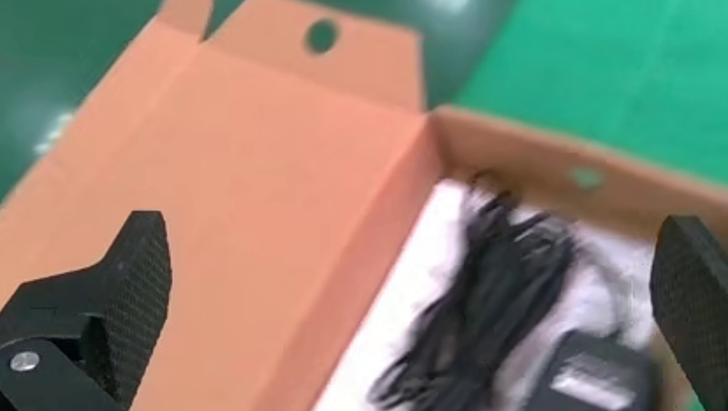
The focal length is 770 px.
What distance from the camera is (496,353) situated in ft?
1.271

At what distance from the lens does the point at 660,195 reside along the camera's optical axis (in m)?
0.369

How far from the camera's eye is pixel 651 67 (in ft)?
1.442

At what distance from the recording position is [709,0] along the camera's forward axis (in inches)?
17.58

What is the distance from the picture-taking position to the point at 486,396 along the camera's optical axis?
15.06 inches

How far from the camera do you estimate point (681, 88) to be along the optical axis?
1.400 ft

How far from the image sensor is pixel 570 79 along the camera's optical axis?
0.455 meters

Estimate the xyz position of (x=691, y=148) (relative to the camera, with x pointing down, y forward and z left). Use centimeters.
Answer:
(-3.1, 40.9, -17.6)

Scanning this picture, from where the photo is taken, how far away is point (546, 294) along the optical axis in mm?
395
